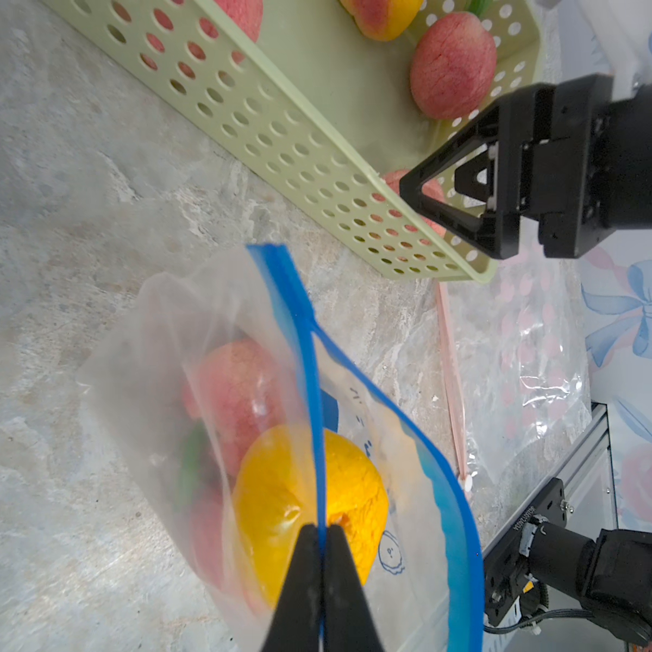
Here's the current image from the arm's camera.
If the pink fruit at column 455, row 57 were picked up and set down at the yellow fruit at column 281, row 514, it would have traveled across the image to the left.
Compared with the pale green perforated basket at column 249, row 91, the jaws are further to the right in the image.
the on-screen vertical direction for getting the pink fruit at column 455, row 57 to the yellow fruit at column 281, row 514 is down
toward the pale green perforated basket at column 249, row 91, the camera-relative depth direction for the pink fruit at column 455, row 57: closer
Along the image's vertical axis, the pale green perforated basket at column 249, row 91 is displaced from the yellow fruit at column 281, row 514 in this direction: up.
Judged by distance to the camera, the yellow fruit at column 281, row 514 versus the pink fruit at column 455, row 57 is closer.
